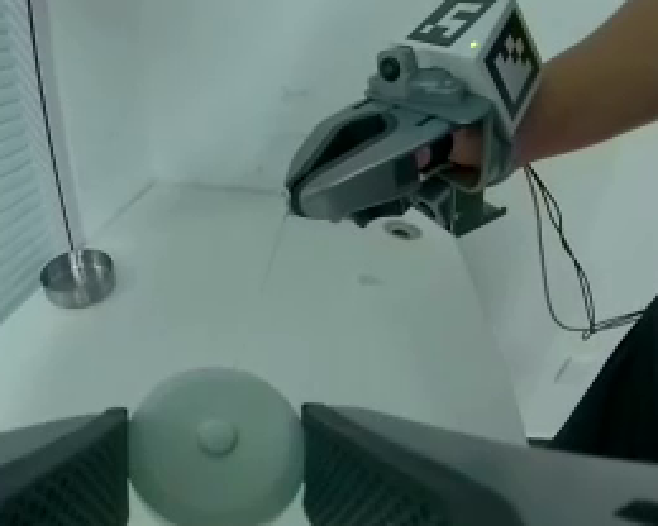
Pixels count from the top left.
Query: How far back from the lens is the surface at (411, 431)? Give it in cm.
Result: about 8.9 centimetres
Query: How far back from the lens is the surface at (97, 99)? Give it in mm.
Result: about 497 millimetres
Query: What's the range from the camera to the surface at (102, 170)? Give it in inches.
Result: about 21.7 inches
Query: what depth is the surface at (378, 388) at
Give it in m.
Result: about 0.402 metres
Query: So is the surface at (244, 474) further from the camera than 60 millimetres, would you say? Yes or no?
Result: yes
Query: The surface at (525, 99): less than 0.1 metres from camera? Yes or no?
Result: no
